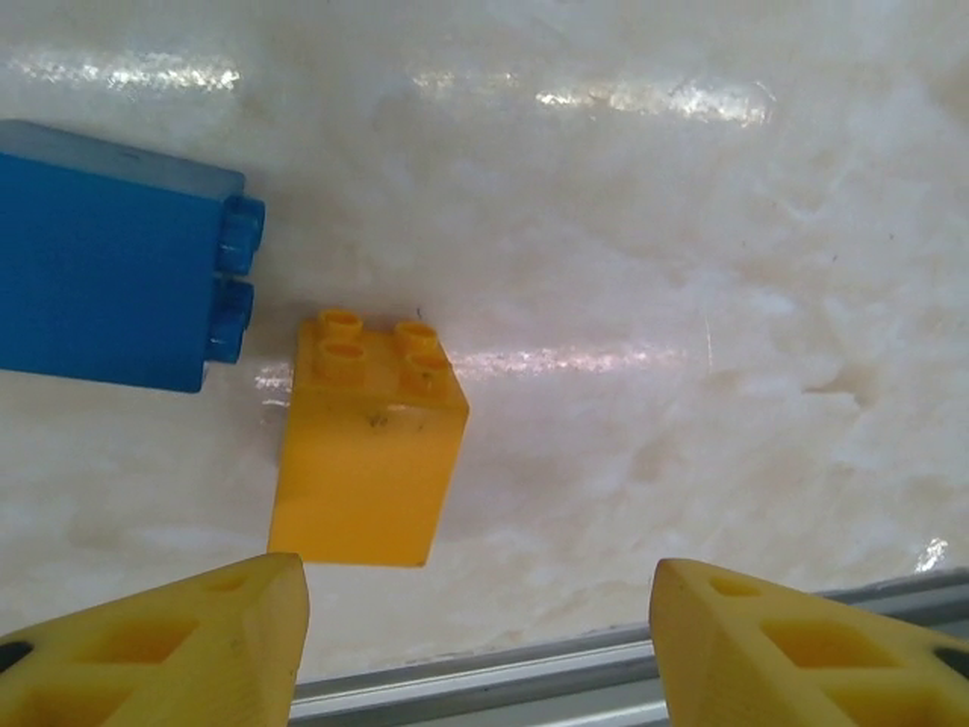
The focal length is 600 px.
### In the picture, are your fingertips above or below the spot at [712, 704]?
The fingertips appear above the spot at [712, 704] in the picture.

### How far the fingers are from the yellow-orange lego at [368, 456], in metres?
Close to 0.029m.

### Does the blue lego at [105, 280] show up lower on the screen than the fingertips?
No.

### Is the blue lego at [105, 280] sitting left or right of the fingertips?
I'm going with left.

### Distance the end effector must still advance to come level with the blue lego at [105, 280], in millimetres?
That'd be 12mm.

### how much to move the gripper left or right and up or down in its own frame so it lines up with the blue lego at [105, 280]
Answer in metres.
Move the gripper 0.054m to the left and 0.046m up.

